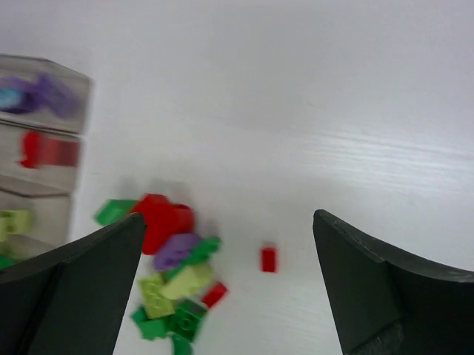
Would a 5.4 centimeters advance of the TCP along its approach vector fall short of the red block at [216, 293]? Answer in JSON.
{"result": false}
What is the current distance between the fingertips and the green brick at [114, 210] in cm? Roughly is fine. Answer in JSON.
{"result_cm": 21}
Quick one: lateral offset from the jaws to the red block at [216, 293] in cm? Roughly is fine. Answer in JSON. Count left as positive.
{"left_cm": 2}
